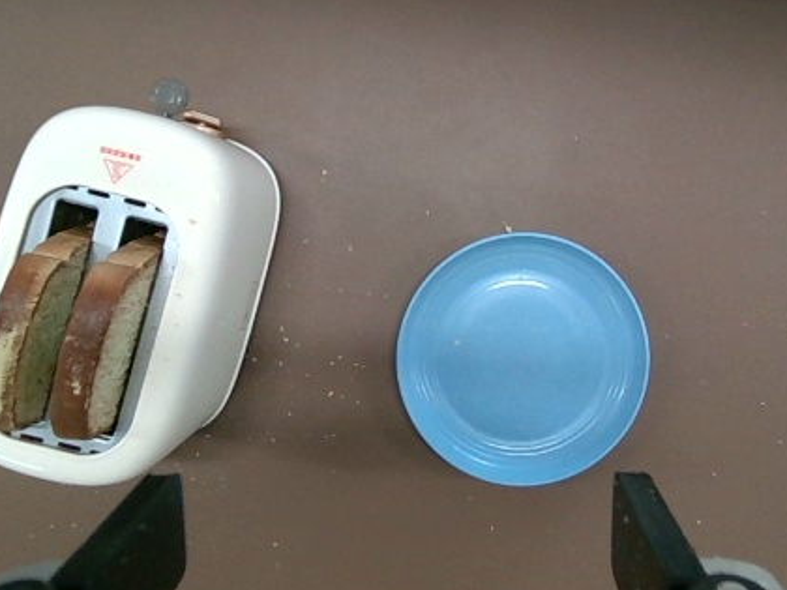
Considering the white toaster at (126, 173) and the blue plate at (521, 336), the one nearest the gripper tips turns out to be the white toaster.
In the wrist camera view, aligning the jaws with the bread slice at (113, 298) takes a move of 16.2 cm left and 0.0 cm up.
In the pointing direction, the distance still to close between the jaws and the bread slice at (113, 298) is 20.9 cm.
